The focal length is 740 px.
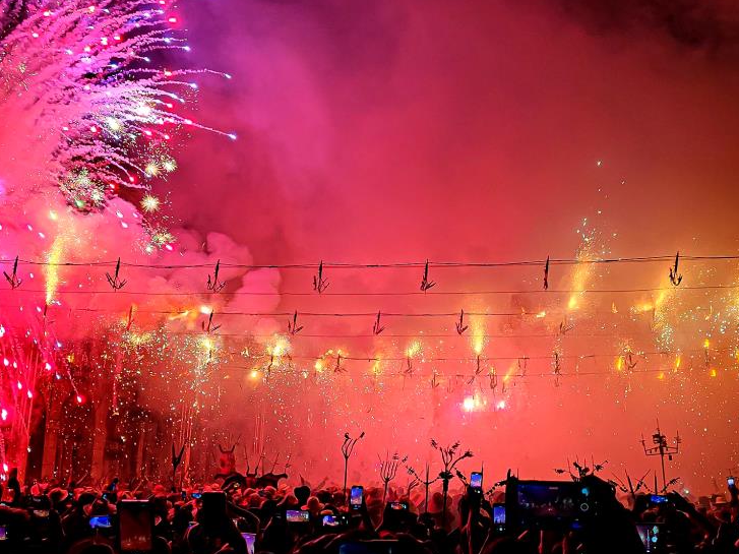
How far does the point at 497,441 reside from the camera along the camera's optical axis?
35.3m

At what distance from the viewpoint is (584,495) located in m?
4.90

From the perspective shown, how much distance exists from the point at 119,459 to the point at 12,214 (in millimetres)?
13009

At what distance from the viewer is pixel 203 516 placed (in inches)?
220

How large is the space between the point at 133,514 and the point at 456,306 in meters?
29.0

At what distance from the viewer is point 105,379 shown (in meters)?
27.8

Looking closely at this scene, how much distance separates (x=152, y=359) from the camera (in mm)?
30901

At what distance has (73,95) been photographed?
15.8 meters

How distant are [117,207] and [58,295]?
3368mm

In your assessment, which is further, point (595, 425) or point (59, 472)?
point (595, 425)

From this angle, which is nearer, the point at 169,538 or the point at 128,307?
the point at 169,538

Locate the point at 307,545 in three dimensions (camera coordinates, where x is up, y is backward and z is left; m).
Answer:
(-2.06, -5.68, 0.48)

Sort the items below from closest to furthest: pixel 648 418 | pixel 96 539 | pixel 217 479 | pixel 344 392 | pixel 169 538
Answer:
pixel 96 539 < pixel 169 538 < pixel 217 479 < pixel 648 418 < pixel 344 392

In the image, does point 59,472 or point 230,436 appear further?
point 230,436

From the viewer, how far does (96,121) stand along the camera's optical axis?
16169 millimetres

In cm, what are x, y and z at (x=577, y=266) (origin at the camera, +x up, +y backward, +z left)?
(45, -3287, -931)

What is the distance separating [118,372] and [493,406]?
1735 cm

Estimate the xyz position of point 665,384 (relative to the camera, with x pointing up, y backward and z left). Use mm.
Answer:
(-4562, -31037, -12525)

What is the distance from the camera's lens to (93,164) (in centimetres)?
1821

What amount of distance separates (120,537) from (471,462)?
1227 inches

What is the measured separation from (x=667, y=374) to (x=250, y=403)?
19.2 m

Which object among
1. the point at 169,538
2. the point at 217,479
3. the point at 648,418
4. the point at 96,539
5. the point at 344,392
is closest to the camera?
the point at 96,539

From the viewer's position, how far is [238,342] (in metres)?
33.7
